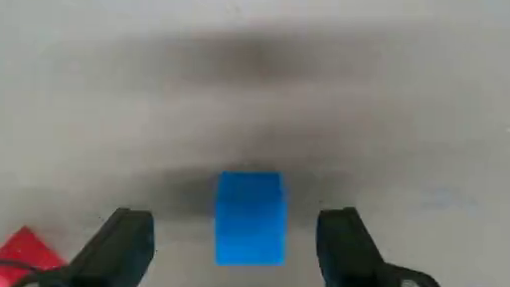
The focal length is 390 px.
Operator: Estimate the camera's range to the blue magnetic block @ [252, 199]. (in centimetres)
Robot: 19.1
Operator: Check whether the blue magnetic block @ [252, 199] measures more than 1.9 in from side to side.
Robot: no
